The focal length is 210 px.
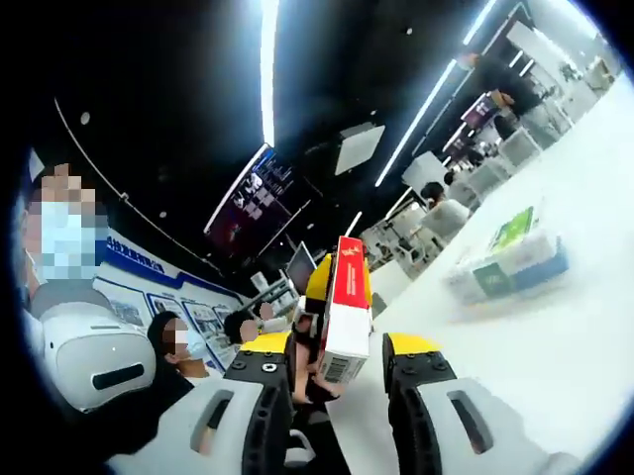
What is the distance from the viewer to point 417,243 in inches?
143.74

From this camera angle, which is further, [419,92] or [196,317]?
[419,92]

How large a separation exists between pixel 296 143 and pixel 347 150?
2.962 ft

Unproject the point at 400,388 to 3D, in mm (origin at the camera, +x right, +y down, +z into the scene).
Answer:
(23, 56, 63)

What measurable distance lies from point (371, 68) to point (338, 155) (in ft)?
5.048

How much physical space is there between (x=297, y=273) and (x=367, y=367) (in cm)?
68.7

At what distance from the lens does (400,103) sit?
3023 millimetres

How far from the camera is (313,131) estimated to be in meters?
2.651

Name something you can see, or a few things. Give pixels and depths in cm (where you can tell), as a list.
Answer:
- red-and-white medicine box [344, 315]: 11.9 cm
- white table [555, 347]

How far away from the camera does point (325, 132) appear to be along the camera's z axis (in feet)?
9.193

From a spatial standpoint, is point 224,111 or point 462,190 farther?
point 462,190

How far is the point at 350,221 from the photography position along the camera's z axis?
539.2cm

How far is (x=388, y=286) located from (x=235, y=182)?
1710mm

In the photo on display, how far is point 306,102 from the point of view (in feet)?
7.021

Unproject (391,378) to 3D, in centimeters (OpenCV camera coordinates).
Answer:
(2.4, 6.1, 7.7)

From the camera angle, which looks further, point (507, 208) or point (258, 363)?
point (507, 208)

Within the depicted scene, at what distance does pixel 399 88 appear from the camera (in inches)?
105.07

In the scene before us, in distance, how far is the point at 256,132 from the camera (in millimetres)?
2003
